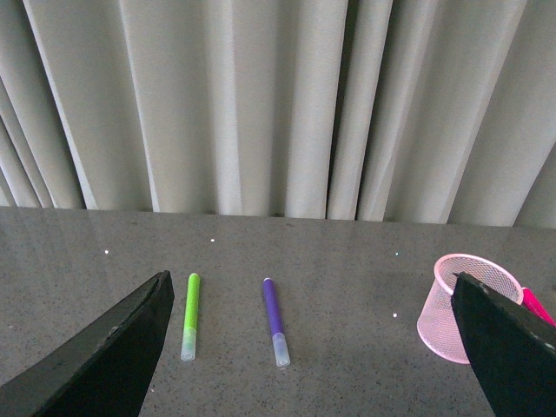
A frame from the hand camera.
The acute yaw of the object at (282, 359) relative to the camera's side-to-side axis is 81 degrees.
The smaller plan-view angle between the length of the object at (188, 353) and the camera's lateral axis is 82 degrees.
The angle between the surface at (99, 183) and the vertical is 5 degrees.
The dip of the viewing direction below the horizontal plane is 30 degrees.
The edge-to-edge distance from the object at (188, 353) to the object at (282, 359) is 3.4 in.
